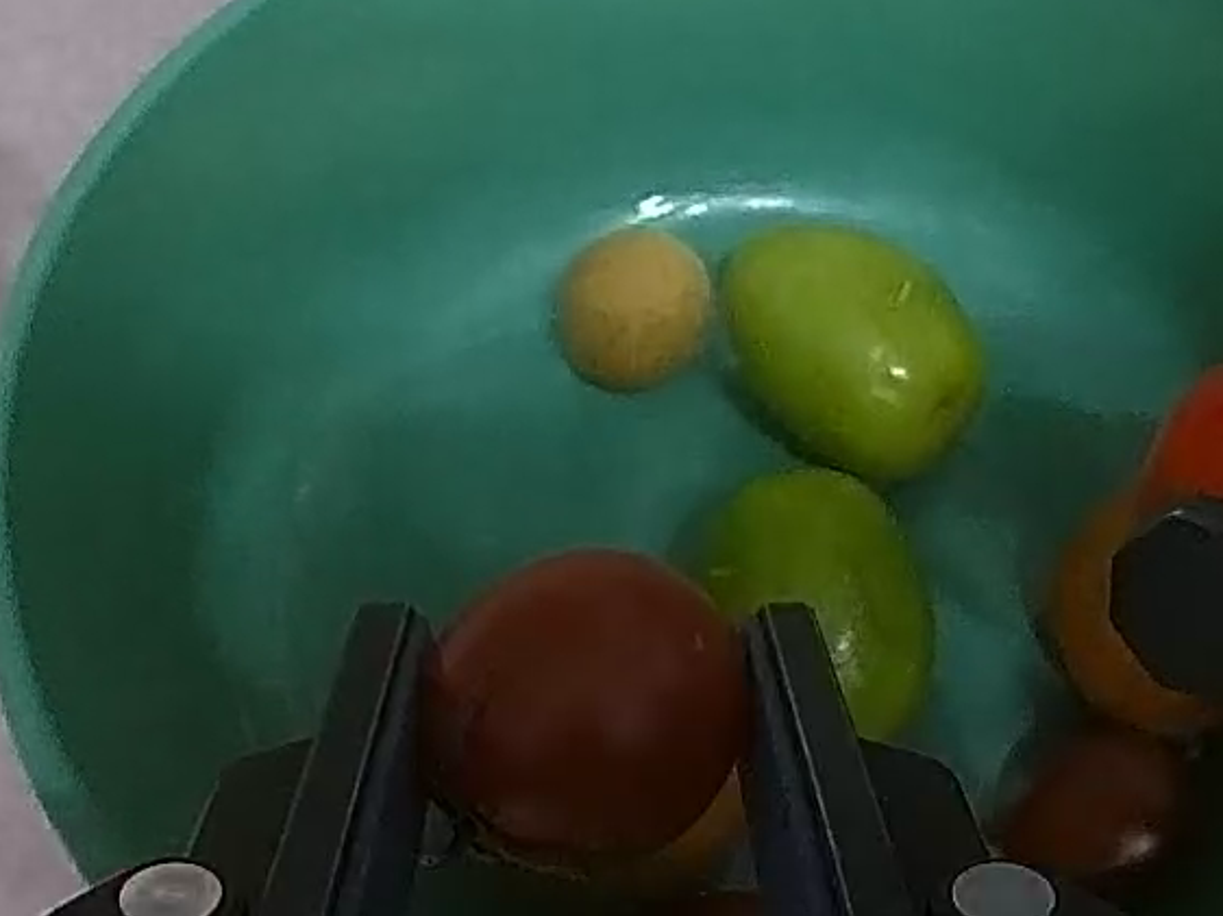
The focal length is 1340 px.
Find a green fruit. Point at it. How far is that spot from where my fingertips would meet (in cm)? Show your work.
Where the fingertips would meet: at (588, 644), depth: about 13.1 cm
Green fruit: at (862, 366), depth: about 21.0 cm
Forward = object depth - fingertip depth = 21.0 - 13.1 = 7.9 cm
Right of the fingertips: about 4.3 cm
Down from the fingertips: about -2.3 cm
Total distance = sqrt(forward^2 + right^2 + down^2) = sqrt(7.9^2 + 4.3^2 + (-2.3)^2) = 9.3 cm
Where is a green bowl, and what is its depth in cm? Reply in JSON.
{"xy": [281, 386], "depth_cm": 21.8}
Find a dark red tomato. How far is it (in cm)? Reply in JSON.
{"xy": [584, 710], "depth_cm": 10.3}
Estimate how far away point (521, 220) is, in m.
0.243
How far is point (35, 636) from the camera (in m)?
0.136
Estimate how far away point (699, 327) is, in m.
0.234
